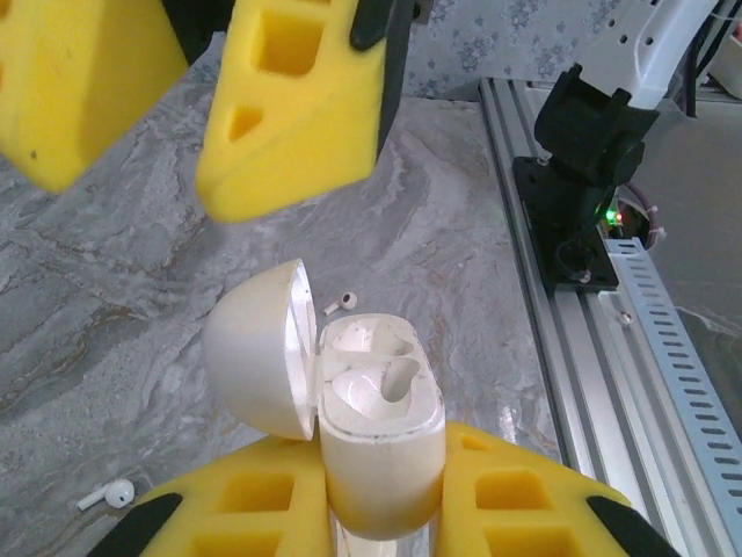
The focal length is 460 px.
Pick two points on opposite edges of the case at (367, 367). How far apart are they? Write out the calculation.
Physical size ≈ 2.8 cm
Edges: (296, 438), (410, 325)
Size in the image = √((410 − 296)² + (438 − 325)²) = 161 px
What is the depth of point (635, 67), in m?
0.327
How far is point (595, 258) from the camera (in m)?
0.432
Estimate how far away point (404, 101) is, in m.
0.622
